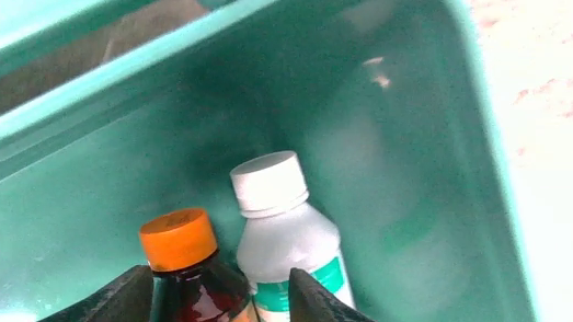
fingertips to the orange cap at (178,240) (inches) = 1
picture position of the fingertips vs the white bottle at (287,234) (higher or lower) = lower
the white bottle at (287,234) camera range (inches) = 7
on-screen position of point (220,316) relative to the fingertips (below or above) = below
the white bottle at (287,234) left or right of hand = right
